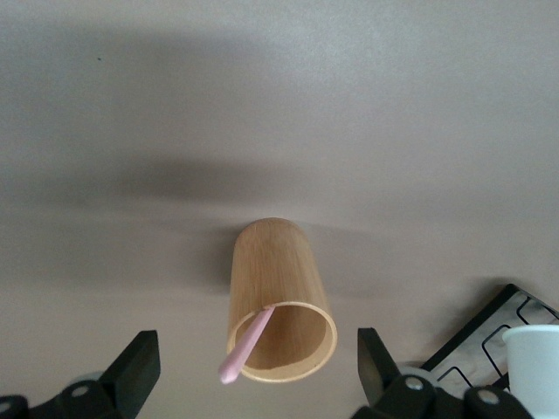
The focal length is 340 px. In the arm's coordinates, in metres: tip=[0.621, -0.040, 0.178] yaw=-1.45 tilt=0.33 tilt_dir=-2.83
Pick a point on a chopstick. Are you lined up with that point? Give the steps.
Chopstick: pixel (247, 346)
Where the gripper would land: (256, 194)
Gap right in the image ~ -0.006 m
Gap up in the image ~ -0.008 m
Image right, in the arm's axes = (cos(yaw), sin(yaw)) = (cos(-1.45), sin(-1.45)) = (0.121, -0.993)
Image up, in the arm's axes = (-sin(yaw), cos(yaw)) = (0.993, 0.121)
Move = gap right * image right + gap up * image up = -0.006 * (0.121, -0.993) + (-0.008) * (0.993, 0.121) = (-0.009, 0.005) m
New position = tip + move = (0.621, -0.040) + (-0.009, 0.005) = (0.612, -0.035) m
Length of the move = sqrt((-0.009)**2 + 0.005**2) = 0.010 m
Lined up (within 0.02 m)? 0.010 < 0.02, so yes
